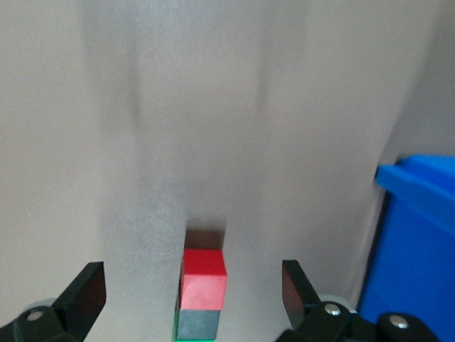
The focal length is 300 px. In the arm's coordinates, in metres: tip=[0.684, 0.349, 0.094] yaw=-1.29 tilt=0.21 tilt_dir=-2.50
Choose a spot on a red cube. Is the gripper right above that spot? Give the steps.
Red cube: pixel (204, 276)
Going straight down, the gripper lands at: (190, 192)
Offset right in the image: about 0.009 m
Offset up in the image: about -0.056 m
Image right, in the arm's axes = (cos(yaw), sin(yaw)) = (cos(-1.29), sin(-1.29)) = (0.277, -0.961)
Image up, in the arm's axes = (-sin(yaw), cos(yaw)) = (0.961, 0.277)
Move = offset right * image right + offset up * image up = 0.009 * (0.277, -0.961) + (-0.056) * (0.961, 0.277) = (-0.051, -0.024) m
Goal = tip + move = (0.684, 0.349) + (-0.051, -0.024) = (0.633, 0.325) m
Length of the move = sqrt((-0.051)^2 + (-0.024)^2) = 0.056 m
Lined up (within 0.02 m)? 0.056 >= 0.02, so no
